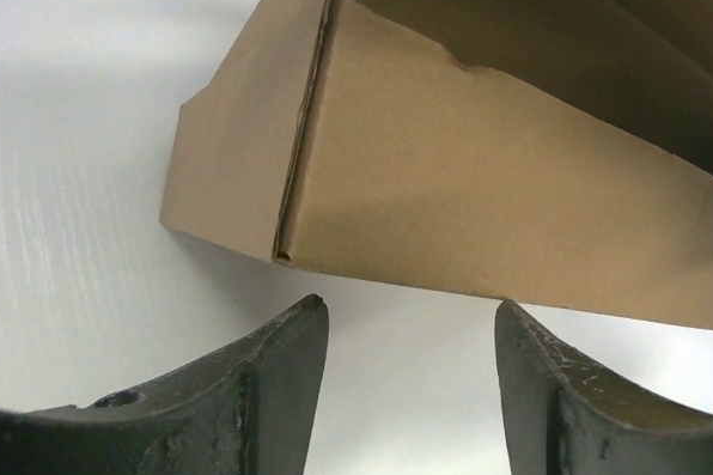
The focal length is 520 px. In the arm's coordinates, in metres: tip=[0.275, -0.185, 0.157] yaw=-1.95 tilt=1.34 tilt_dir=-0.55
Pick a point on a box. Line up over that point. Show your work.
Box: at (489, 125)
Spot straight below the gripper: (409, 305)
Offset right in the image ≈ -0.006 m (measured parallel to the ground, though from here the point appears right of the landing spot)
Offset up in the image ≈ 0.036 m
Image right, in the arm's axes = (cos(yaw), sin(yaw)) = (cos(-1.95), sin(-1.95)) = (-0.370, -0.929)
Image up, in the arm's axes = (-sin(yaw), cos(yaw)) = (0.929, -0.370)
Move = offset right × image right + offset up × image up = -0.006 × (-0.370, -0.929) + 0.036 × (0.929, -0.370) = (0.036, -0.008) m
New position = tip + move = (0.275, -0.185) + (0.036, -0.008) = (0.311, -0.193) m
Length of the move = √(0.036² + (-0.008)²) = 0.037 m
Already lined up (within 0.02 m)? 0.037 ≥ 0.02, so no
